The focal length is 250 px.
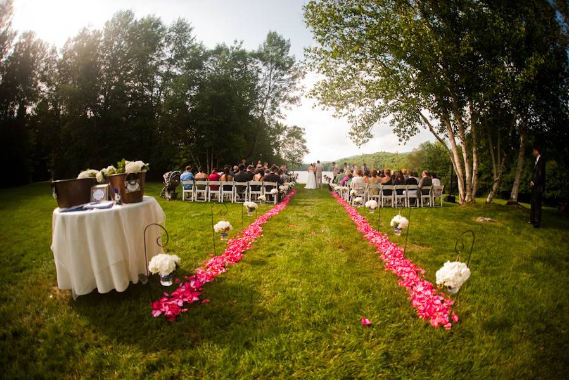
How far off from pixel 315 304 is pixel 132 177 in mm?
2921

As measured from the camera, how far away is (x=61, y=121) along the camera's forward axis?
2036 centimetres

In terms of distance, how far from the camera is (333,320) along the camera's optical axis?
2.86 metres

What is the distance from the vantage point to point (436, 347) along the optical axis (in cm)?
246

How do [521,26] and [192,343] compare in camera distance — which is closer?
[192,343]

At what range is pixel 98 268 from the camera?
9.91ft

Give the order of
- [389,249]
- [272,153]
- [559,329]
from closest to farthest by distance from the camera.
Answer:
[559,329]
[389,249]
[272,153]

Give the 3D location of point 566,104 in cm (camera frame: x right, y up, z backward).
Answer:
(1066, 324, -948)

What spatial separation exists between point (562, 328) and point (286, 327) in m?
3.13

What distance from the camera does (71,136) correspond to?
19.8 m

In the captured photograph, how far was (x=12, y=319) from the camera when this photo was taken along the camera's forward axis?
9.40 ft

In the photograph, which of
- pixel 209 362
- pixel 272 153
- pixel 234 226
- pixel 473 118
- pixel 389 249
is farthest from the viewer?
pixel 272 153

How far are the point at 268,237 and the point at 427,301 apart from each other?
357cm

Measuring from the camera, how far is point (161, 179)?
87.4ft

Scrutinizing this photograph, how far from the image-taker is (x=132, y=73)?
2242 centimetres

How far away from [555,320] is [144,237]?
17.0 feet

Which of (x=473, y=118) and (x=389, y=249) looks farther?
(x=473, y=118)

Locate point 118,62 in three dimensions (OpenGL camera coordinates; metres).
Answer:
(-14.44, 11.10, -21.81)

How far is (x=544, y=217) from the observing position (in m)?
9.56

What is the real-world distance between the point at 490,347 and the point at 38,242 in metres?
8.04

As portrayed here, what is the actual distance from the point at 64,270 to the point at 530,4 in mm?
14797

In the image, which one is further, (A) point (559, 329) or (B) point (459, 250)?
(B) point (459, 250)

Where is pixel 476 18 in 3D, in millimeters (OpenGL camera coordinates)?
(6550, 5846, -8555)
